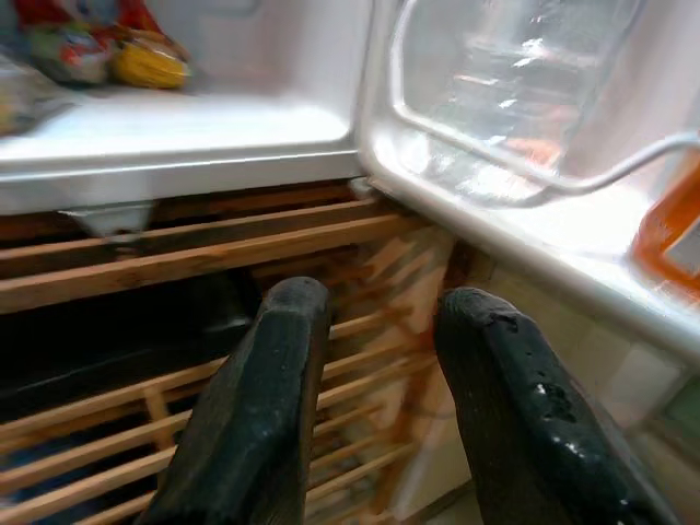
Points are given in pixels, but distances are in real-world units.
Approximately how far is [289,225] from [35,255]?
147 millimetres

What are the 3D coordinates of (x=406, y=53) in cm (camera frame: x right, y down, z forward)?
(2.7, -9.6, 20.4)

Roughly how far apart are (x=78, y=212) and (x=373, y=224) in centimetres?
18.8

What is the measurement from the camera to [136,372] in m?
0.375

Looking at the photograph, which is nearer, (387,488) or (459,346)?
(459,346)

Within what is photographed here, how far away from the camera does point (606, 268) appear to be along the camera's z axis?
0.156 meters

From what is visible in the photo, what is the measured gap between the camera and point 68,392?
351 mm

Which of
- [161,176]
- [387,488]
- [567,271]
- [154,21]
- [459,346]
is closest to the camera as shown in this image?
[459,346]

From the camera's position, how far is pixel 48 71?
1.095 feet

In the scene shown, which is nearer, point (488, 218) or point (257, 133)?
point (488, 218)

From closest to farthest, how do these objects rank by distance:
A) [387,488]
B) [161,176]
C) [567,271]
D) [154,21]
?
[567,271]
[161,176]
[154,21]
[387,488]

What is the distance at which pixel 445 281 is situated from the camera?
0.460 meters

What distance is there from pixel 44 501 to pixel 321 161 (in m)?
0.294

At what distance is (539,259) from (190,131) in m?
0.243

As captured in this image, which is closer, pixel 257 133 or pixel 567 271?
pixel 567 271

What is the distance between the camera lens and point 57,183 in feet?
0.826

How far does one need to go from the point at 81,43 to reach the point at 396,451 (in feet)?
1.907

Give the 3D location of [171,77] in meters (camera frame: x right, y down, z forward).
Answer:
(-0.147, -0.151, 0.363)

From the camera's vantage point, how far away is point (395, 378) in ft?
1.633

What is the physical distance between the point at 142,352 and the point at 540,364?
372 millimetres

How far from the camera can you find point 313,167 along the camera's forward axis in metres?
0.333

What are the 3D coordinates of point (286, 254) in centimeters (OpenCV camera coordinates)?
(-4.1, -0.4, 28.8)

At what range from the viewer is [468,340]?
0.268 feet
